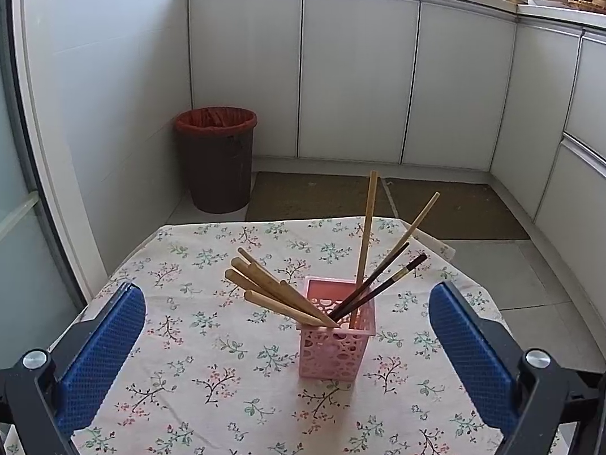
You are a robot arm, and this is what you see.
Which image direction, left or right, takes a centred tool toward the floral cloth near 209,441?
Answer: left
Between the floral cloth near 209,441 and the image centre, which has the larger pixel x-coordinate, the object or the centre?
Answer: the centre
